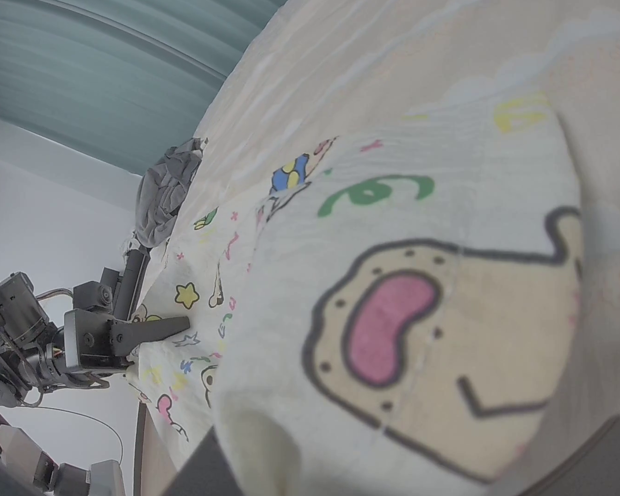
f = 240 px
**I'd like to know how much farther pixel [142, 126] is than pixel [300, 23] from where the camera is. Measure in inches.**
Pixel [142, 126] is 48.6in farther back.

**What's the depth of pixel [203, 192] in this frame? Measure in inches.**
It's about 17.9in away.

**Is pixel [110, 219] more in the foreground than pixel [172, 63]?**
nope

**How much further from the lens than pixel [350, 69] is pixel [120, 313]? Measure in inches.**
by 67.3in

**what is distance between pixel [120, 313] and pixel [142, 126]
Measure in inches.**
Close to 70.8in.

